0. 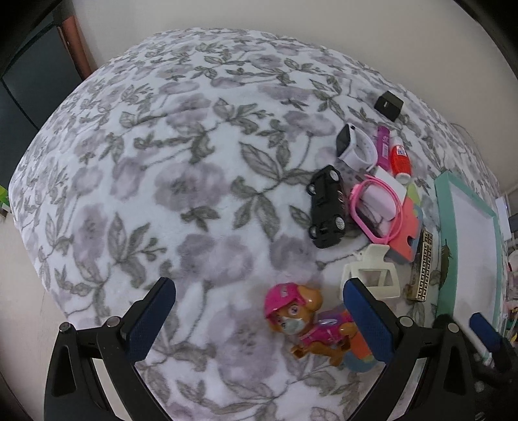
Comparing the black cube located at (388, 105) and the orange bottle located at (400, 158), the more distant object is the black cube.
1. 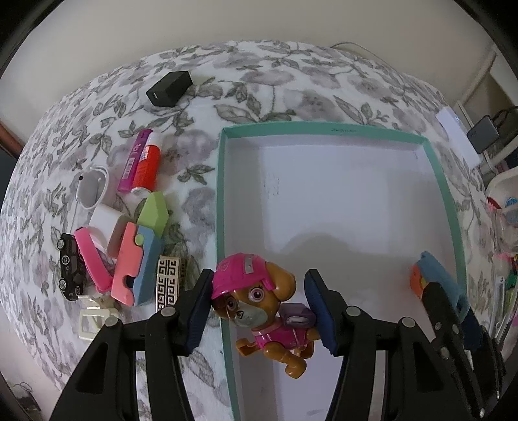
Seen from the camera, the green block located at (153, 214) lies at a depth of 15.9 cm.
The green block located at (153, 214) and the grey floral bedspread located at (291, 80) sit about 24.2 cm from each other.
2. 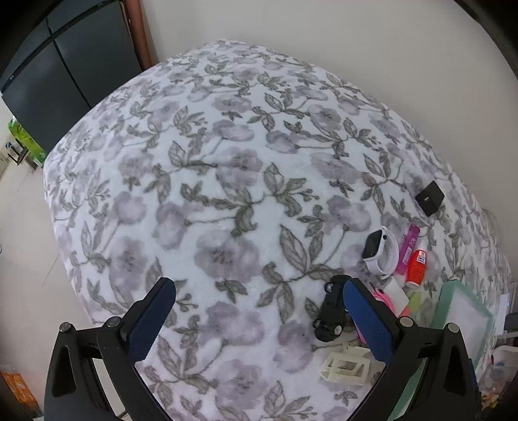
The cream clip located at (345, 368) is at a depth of 16.8 cm.
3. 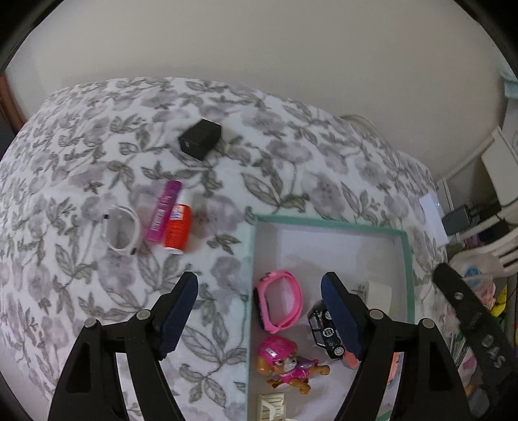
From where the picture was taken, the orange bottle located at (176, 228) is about 20.4 cm away.
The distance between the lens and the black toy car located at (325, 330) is 17.6 cm.
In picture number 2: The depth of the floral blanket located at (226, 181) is 26.0 cm.
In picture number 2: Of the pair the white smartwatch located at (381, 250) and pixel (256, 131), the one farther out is pixel (256, 131).
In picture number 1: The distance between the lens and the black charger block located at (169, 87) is 19.3 cm.
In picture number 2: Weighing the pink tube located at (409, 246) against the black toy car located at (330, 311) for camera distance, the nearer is the black toy car.
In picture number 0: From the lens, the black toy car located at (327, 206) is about 16.6 cm away.
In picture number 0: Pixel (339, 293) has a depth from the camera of 16.5 cm.
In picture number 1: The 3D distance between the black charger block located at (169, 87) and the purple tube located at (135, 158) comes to 10.4 cm.
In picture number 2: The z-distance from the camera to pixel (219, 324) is 19.9 cm.
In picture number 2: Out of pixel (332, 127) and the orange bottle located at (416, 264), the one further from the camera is pixel (332, 127).
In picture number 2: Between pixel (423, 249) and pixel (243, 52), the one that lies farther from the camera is pixel (243, 52).
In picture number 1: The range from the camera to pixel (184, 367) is 13.5 cm.
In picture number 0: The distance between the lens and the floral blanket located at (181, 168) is 19.7 cm.
